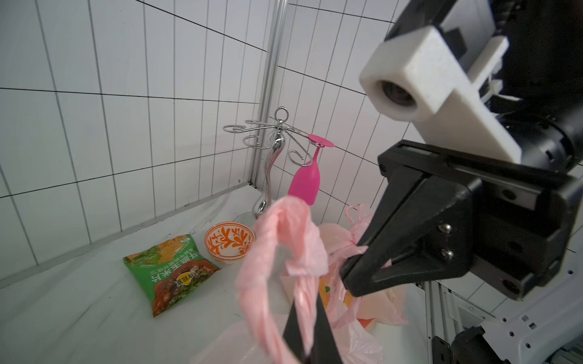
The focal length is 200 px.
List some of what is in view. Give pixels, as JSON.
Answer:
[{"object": "handle", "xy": [277, 249]}]

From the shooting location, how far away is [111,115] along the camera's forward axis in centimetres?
41.2

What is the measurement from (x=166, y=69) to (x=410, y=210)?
555 millimetres

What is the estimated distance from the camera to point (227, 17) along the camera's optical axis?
0.516 metres

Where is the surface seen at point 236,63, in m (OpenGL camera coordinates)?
(-0.190, 0.326, -0.595)

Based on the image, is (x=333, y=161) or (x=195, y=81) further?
(x=333, y=161)

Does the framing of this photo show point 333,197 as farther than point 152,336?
Yes

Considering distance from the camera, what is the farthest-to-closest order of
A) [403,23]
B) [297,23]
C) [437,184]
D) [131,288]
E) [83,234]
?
[297,23]
[83,234]
[131,288]
[437,184]
[403,23]

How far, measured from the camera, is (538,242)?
0.098 m

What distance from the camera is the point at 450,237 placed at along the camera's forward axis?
0.381ft

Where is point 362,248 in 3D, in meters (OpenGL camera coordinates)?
(0.037, -0.038, -0.127)

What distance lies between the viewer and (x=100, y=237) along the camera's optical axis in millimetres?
472

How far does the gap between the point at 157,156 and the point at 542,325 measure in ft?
2.586

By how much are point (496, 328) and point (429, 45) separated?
460mm

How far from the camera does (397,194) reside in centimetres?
13.2

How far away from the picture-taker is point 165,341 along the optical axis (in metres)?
0.336

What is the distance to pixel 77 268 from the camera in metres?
0.387

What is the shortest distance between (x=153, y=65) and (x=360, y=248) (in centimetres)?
53.6
